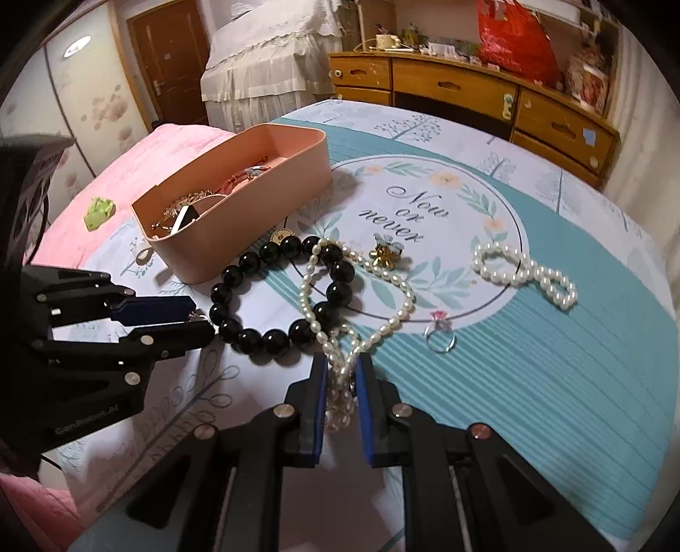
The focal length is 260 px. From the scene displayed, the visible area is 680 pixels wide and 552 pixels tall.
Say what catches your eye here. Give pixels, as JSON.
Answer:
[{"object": "small pearl bracelet", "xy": [522, 271]}, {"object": "pink-stone ring", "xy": [440, 331]}, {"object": "black bead bracelet", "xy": [272, 342]}, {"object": "long pearl necklace", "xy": [310, 305]}]

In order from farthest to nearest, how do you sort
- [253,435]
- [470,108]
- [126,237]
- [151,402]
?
[470,108] > [126,237] > [151,402] > [253,435]

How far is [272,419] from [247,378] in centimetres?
6.9

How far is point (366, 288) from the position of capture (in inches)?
6.16

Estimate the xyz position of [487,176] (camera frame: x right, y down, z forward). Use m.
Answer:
(0.150, -0.119, 0.217)

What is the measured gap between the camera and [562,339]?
0.12 metres

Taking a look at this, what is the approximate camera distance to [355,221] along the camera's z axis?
0.19 metres

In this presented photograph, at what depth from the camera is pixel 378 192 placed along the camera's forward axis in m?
0.21

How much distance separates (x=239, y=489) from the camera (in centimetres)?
4.3

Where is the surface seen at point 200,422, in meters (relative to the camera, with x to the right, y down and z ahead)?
(-0.080, 0.073, 0.118)

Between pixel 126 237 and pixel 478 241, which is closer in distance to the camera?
pixel 478 241

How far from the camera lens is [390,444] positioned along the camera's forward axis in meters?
0.07

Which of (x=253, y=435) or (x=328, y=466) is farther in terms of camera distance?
(x=328, y=466)

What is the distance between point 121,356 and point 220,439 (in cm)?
6.6

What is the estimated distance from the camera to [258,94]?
113.3 cm

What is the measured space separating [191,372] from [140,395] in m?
0.06

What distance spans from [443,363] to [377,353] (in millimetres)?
36

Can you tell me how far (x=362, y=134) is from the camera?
0.948ft
